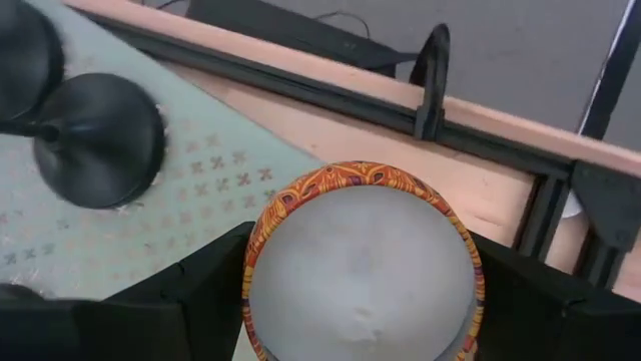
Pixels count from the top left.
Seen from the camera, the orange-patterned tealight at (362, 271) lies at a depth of 0.084 m.
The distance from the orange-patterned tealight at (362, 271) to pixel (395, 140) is 0.228 m.
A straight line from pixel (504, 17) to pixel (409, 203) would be 1.219 m long.
